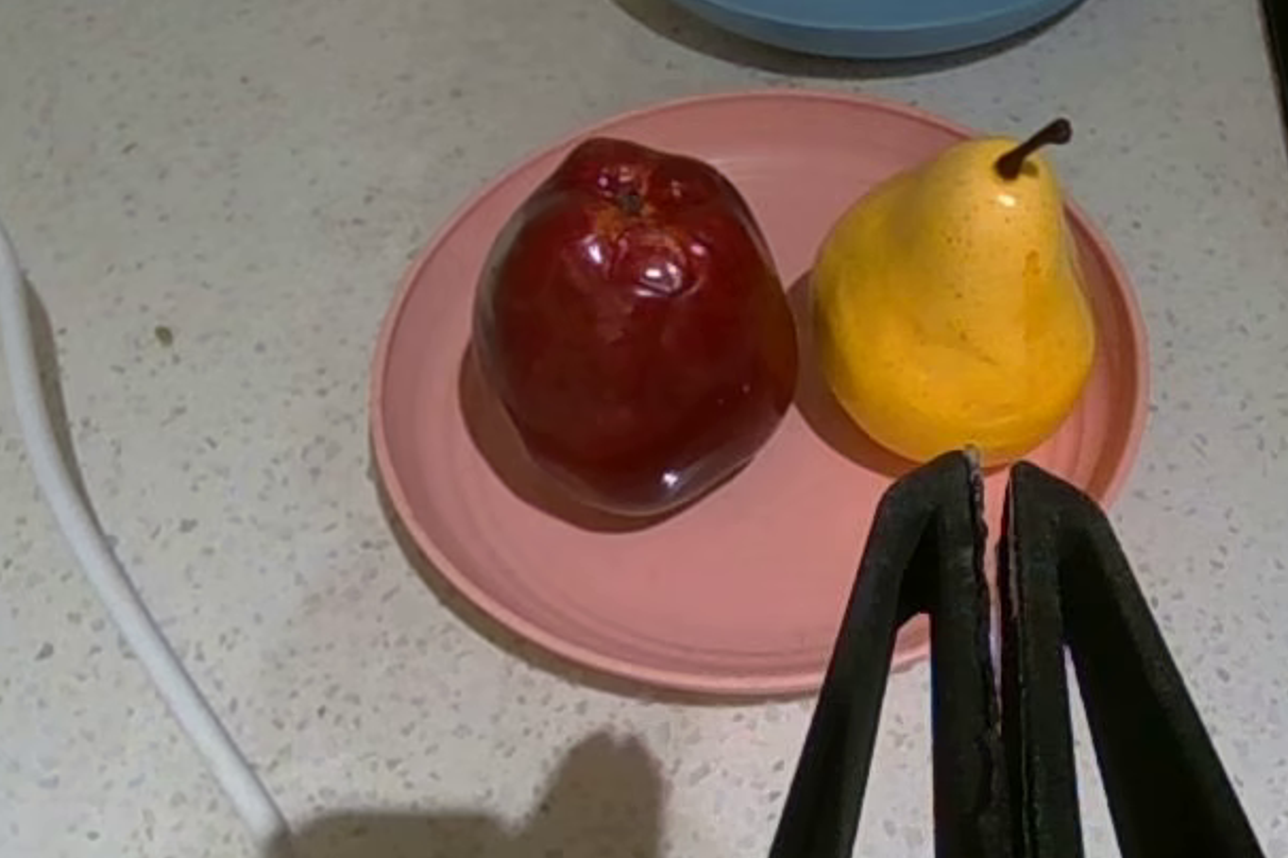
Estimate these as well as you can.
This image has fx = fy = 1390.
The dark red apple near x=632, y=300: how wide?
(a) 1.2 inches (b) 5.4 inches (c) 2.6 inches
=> c
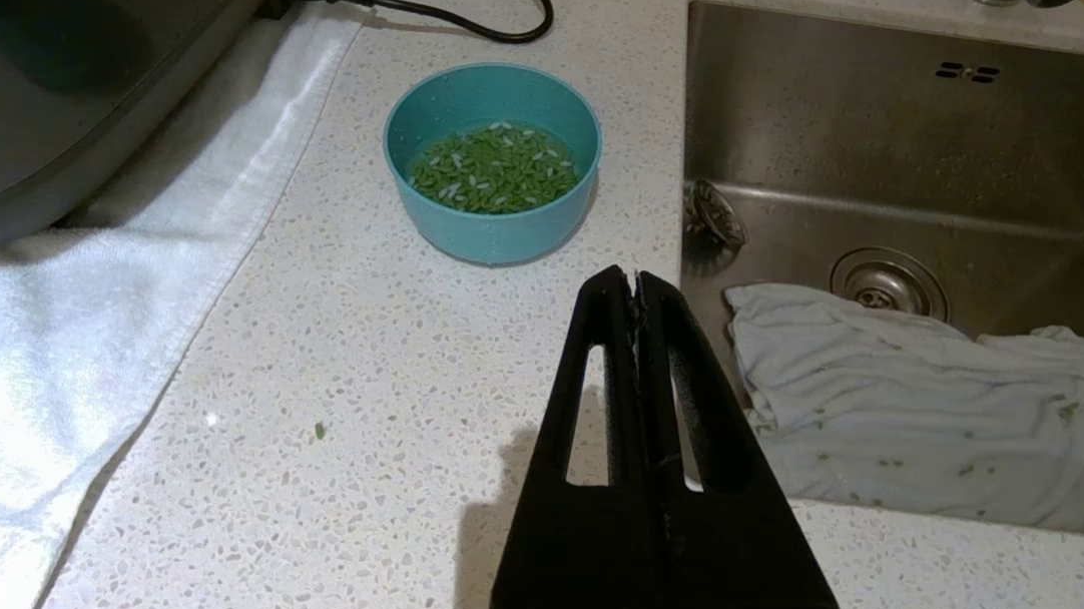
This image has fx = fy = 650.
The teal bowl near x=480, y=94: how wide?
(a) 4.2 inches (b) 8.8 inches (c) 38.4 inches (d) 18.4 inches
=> a
